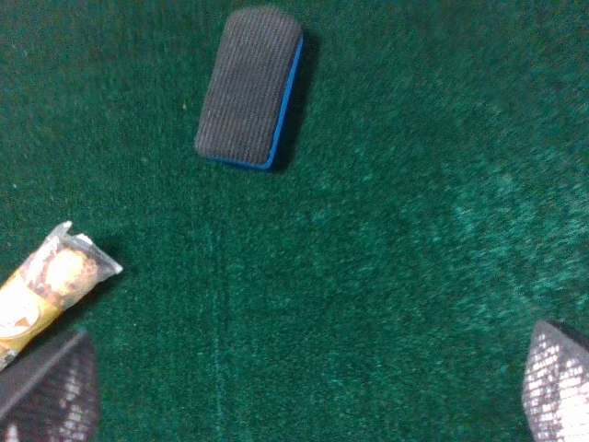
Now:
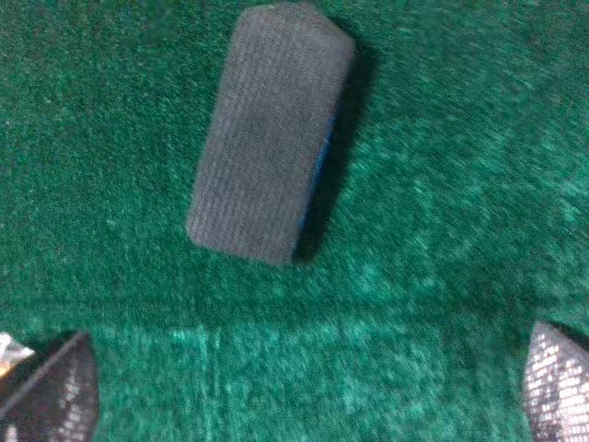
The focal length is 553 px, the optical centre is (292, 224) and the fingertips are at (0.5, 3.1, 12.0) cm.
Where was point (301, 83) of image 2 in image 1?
[268, 46]
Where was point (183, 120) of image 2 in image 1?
[193, 89]
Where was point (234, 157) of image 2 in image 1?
[226, 92]
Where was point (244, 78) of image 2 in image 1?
[232, 46]
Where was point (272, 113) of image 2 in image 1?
[250, 64]
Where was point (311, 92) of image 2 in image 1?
[275, 51]
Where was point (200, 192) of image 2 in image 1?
[204, 118]
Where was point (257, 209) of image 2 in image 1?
[242, 124]
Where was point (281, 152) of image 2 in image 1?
[258, 87]
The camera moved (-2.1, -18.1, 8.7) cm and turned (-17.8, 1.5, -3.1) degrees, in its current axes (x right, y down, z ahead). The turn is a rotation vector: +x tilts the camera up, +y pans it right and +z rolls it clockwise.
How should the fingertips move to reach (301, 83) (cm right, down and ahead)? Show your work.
Same point in image 1: (268, 46)
Lens distortion: small
Corrected for the turn = (268, 46) rotated by (17.8, -1.5, 3.1) degrees = (265, -175)
Disparity in y = -175 - 83 = -258 px
Pixels from centre = -175 - 224 = -399 px
Depth = (focal length × move down - pixels from centre × move ahead) / disparity = (553 × (-18.1) - (-399) × 8.7) / (-258) = (-10009.3 - (-3471.3)) / (-258) = -6538 / (-258) = 25.3 cm
Right of the camera = (x - centre x) × depth / focal length = (301 - 292) × 25.3 / 553 = 0.4 cm
Down from the camera = (y - centre y) × depth / focal length = (83 - 224) × 25.3 / 553 = -6.5 cm
Offset = (right, down, depth) - fingertips = (0.4, -6.5, 25.3) - (0.5, 3.1, 12.0) = (-0.1, -9.6, 13.3) cm
Between the fingers? no
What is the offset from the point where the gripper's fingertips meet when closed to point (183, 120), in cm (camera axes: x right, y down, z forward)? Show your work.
Same point in image 1: (193, 89)
Lens distortion: small
Corrected for the turn = (193, 89) rotated by (17.8, -1.5, 3.1) degrees = (176, -123)
Disparity in y = -123 - 120 = -243 px
Pixels from centre = -123 - 224 = -347 px
Depth = (focal length × move down - pixels from centre × move ahead) / disparity = (553 × (-18.1) - (-347) × 8.7) / (-243) = (-10009.3 - (-3018.9)) / (-243) = -6990.4 / (-243) = 28.8 cm
Right of the camera = (x - centre x) × depth / focal length = (183 - 292) × 28.8 / 553 = -5.7 cm
Down from the camera = (y - centre y) × depth / focal length = (120 - 224) × 28.8 / 553 = -5.4 cm
Offset = (right, down, depth) - fingertips = (-5.7, -5.4, 28.8) - (0.5, 3.1, 12.0) = (-6.2, -8.5, 16.8) cm
Between the fingers? no
